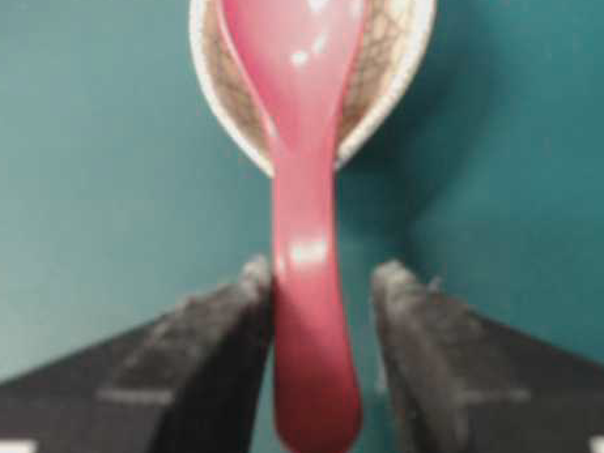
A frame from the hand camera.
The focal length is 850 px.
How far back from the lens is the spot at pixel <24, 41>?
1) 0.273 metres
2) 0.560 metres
1
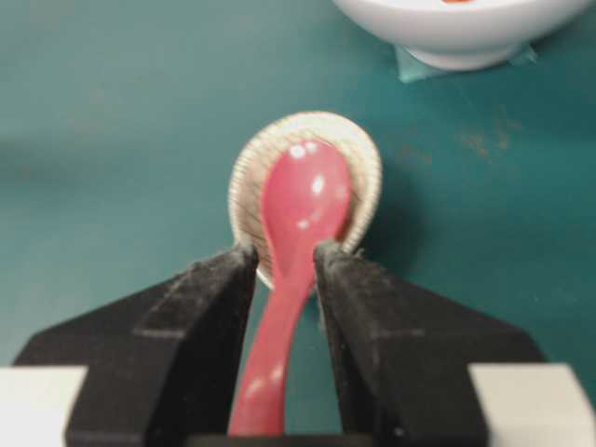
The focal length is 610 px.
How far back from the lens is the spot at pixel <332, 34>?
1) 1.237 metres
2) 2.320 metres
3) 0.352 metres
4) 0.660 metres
3
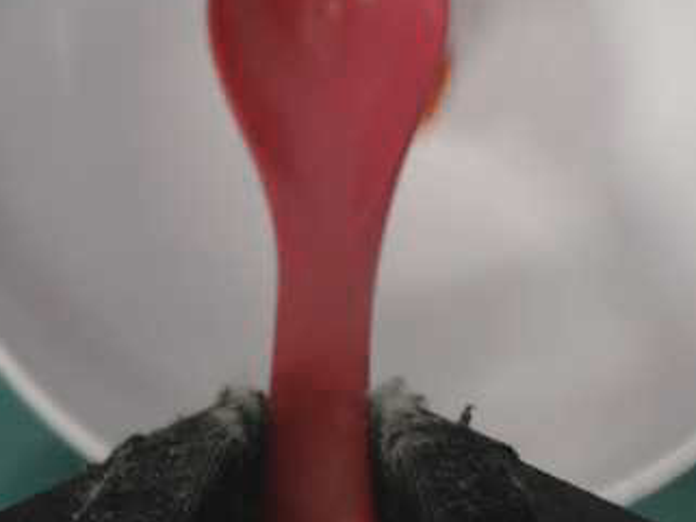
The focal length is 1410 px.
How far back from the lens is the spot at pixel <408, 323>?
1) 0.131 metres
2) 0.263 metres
2
